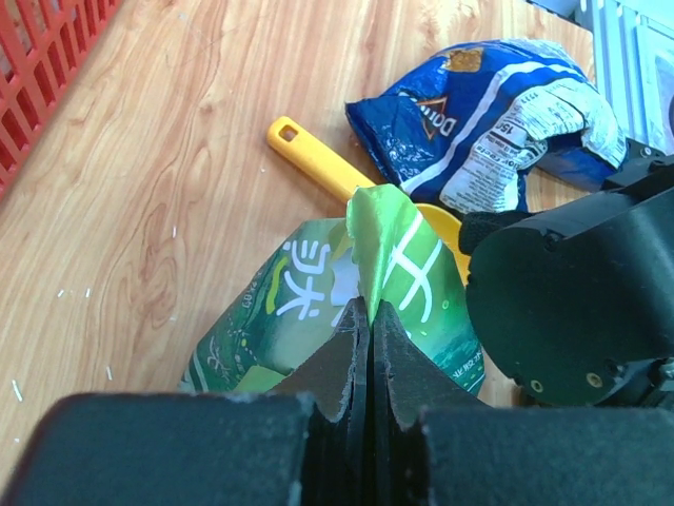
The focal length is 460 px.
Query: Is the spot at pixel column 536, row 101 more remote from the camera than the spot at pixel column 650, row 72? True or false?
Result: false
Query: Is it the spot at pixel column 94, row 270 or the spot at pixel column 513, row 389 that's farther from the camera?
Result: the spot at pixel column 513, row 389
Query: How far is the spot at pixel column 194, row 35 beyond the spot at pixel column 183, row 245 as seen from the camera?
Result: about 52 mm
